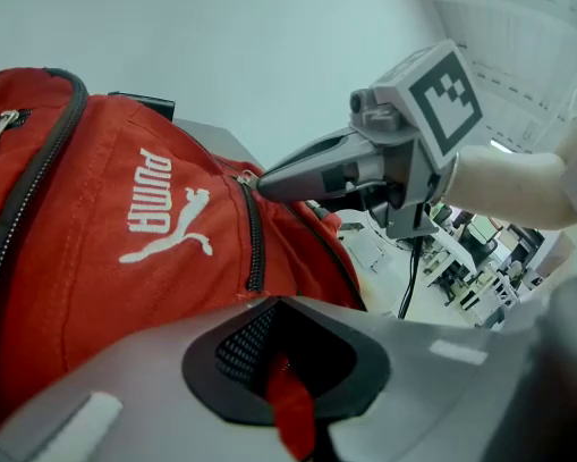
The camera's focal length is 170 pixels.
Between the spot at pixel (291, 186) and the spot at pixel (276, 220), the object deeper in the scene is the spot at pixel (276, 220).
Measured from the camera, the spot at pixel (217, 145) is 47 centimeters away.
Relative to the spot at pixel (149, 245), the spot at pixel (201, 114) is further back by 56 centimeters.
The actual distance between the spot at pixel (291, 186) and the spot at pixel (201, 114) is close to 81 centimeters.
